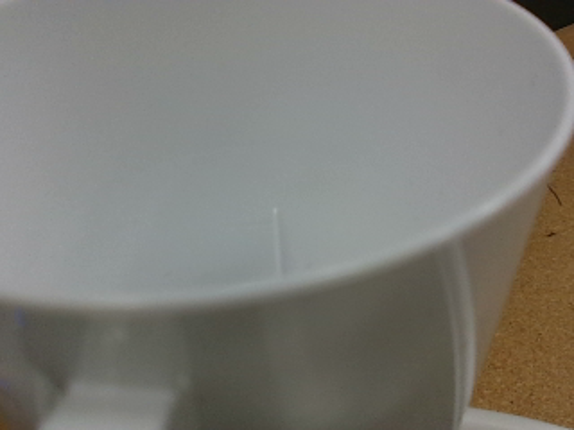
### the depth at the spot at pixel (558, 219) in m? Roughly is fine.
~0.53 m

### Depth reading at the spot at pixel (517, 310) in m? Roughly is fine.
~0.45 m

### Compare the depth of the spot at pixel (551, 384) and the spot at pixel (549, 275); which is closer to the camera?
the spot at pixel (551, 384)

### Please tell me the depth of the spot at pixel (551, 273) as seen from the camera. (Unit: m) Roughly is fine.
~0.48 m

